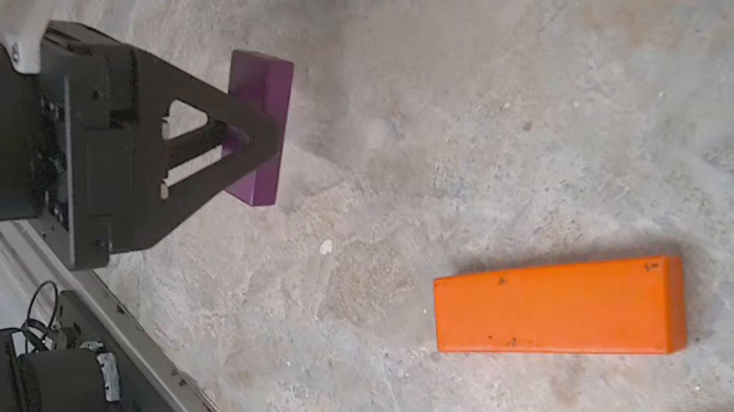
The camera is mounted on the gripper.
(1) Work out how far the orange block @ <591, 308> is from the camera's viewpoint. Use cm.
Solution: 22.3 cm
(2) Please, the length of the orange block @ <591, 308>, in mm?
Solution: 90 mm
